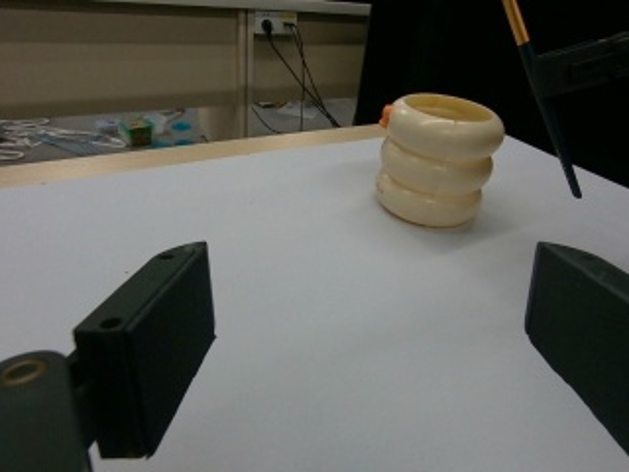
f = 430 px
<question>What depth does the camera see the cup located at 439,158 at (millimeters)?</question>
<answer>349mm.</answer>
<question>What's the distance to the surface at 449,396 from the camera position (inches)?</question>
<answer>9.4in.</answer>
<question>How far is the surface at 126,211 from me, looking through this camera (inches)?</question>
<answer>14.6in.</answer>
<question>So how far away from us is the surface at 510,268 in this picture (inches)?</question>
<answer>13.9in.</answer>
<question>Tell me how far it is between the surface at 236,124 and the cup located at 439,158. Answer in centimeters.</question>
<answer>166.0cm.</answer>
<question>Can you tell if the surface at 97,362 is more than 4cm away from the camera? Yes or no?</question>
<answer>Yes.</answer>
